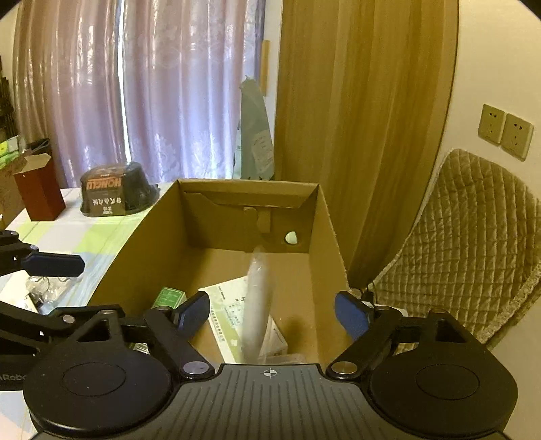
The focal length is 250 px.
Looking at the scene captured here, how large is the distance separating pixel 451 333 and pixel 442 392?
0.039 m

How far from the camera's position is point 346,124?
56.6 cm

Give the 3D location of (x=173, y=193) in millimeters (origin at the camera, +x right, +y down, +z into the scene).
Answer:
(-137, -59, 339)

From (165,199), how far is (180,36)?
4.117 ft

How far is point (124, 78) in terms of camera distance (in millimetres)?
1050

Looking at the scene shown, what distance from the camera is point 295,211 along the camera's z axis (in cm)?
36.7

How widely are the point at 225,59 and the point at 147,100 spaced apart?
0.500m

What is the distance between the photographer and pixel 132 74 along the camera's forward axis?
3.465 ft

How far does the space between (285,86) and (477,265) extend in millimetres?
587

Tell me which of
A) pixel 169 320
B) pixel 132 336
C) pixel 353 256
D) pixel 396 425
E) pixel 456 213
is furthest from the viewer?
pixel 353 256

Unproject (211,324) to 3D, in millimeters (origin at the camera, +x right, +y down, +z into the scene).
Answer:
(-68, 103, 274)

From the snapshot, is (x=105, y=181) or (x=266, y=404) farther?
(x=105, y=181)

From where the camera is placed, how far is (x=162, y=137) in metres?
1.310

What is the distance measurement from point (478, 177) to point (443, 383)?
598mm

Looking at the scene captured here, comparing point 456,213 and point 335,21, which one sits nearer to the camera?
point 335,21

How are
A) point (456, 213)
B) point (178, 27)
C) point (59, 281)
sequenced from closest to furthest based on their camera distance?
point (59, 281)
point (456, 213)
point (178, 27)

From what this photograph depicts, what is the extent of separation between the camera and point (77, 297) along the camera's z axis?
30.7 cm

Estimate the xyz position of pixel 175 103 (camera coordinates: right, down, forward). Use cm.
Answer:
(-52.8, -73.9, 121.9)

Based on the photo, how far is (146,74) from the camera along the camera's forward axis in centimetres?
108.1

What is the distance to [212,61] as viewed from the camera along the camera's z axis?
107.7 centimetres

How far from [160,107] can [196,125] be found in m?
0.252

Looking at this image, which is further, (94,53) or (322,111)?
(94,53)

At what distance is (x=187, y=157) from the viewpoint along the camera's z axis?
141.8cm
